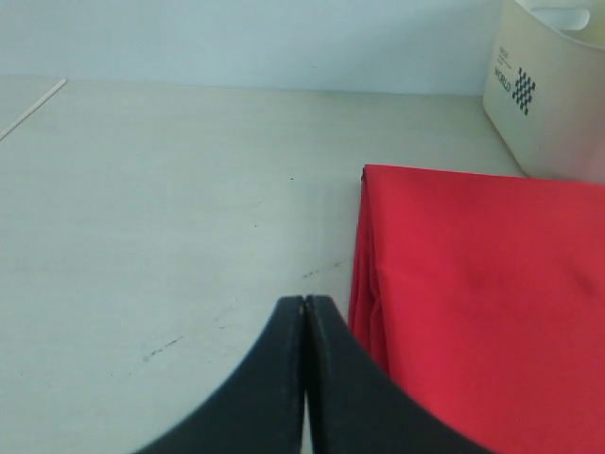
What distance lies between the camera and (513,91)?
1.598ft

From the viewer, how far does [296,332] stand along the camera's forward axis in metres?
0.095

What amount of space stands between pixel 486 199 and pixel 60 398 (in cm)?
35.1

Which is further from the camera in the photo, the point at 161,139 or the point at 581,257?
the point at 161,139

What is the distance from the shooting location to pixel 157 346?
0.316m

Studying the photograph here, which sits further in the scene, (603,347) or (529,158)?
(529,158)

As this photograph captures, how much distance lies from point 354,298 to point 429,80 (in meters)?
0.370

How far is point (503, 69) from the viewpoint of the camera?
1.670ft

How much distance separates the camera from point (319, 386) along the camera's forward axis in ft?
0.286

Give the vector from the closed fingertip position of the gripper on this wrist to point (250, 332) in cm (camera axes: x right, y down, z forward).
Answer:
(-3.7, 5.6, 20.6)

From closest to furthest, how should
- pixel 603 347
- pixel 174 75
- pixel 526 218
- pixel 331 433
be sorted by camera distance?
pixel 331 433
pixel 603 347
pixel 526 218
pixel 174 75

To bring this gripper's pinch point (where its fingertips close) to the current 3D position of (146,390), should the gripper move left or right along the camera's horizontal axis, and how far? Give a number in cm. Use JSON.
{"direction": "left", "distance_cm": 9.8}

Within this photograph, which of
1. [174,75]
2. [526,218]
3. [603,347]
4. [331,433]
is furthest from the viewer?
[174,75]

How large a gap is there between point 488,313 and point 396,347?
7.9 cm

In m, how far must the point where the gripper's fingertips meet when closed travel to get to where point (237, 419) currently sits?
0.055

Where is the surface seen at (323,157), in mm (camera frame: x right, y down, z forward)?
(25, -53, 504)

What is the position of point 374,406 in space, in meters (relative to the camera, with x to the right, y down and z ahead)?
(0.011, 0.030, 0.071)

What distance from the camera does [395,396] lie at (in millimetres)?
74

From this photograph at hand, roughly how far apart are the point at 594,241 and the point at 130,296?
361 mm

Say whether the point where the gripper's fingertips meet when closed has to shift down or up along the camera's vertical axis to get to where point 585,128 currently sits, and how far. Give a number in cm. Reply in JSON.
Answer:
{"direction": "up", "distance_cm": 9.8}

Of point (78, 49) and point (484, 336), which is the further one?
point (78, 49)

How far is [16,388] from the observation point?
0.956 ft

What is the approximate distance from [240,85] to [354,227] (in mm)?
310

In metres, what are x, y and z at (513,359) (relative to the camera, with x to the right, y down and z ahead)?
(0.133, 0.096, 0.294)

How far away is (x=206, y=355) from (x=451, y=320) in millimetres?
165

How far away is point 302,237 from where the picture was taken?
15.87 inches

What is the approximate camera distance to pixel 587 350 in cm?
30.2
